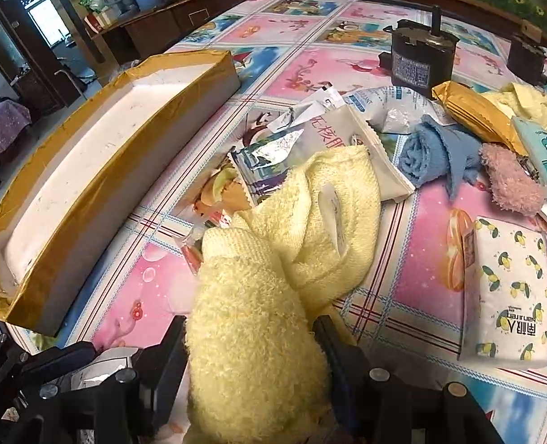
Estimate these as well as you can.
camera to the small blue cloth seen at x=430, y=156 distance pls
Answer:
0.133 m
camera to the long yellow towel seen at x=255, y=328 distance pls
Answer:
0.075 m
camera to pixel x=477, y=182 distance pls
Answer:
0.152 m
camera to pixel x=297, y=329 distance pls
Answer:
0.081 m
camera to pixel x=221, y=70 distance pls
Answer:
0.225 m
camera to pixel x=351, y=37 distance pls
Answer:
0.301 m
What distance separates pixel x=342, y=322 from the camera?
Answer:
0.121 m
